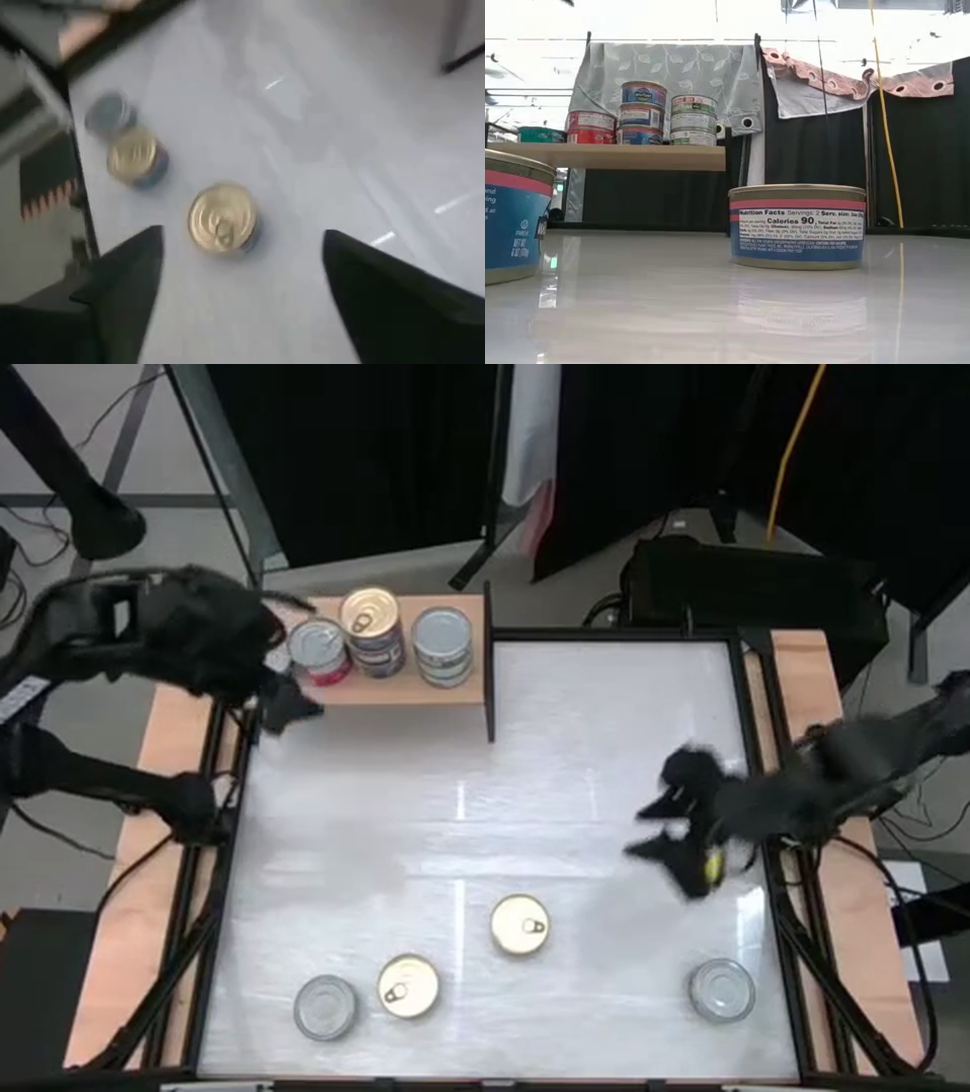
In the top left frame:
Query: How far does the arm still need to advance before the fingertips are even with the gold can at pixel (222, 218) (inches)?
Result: 10.1
